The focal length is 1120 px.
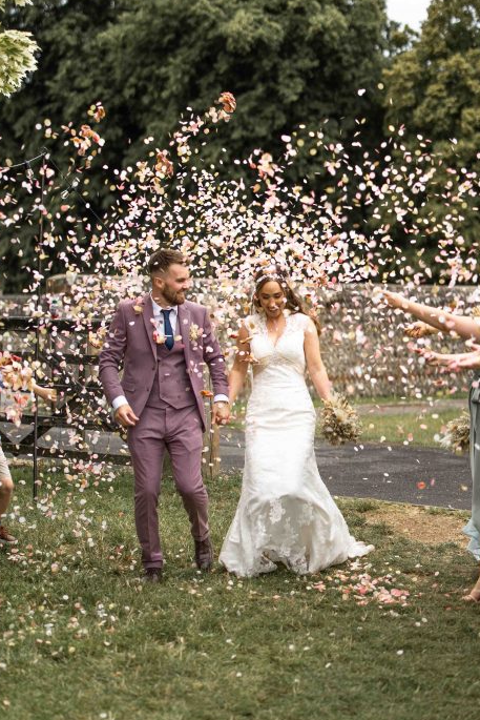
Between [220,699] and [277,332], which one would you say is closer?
[220,699]

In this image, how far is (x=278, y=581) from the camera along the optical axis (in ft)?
25.7

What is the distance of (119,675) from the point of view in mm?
5755

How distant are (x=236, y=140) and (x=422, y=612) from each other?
2164cm

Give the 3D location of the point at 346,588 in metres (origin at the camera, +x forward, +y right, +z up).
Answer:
(7.63, 0.72, -1.54)

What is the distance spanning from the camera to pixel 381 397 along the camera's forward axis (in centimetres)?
2311

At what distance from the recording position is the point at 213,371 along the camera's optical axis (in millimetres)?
8211

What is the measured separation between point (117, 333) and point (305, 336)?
1.48 meters

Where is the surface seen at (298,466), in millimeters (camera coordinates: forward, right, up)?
(8200, 429, -774)

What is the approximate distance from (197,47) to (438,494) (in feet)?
61.7

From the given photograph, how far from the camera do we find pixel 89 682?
18.5 feet

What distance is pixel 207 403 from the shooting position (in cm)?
1498

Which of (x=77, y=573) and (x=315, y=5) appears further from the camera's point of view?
(x=315, y=5)

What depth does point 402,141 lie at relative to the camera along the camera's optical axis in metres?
30.1

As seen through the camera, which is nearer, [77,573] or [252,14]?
[77,573]

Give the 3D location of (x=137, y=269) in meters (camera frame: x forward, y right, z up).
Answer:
(11.37, -1.05, 0.92)

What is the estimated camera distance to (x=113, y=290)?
11751 mm

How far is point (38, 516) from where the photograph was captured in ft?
33.1

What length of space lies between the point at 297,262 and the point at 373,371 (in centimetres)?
1313

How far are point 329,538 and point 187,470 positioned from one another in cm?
116

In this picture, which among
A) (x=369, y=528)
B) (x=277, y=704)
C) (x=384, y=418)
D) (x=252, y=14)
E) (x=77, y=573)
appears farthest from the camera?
(x=252, y=14)

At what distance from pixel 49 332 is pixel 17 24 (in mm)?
22675

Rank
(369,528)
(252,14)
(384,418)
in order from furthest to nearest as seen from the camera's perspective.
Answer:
(252,14)
(384,418)
(369,528)
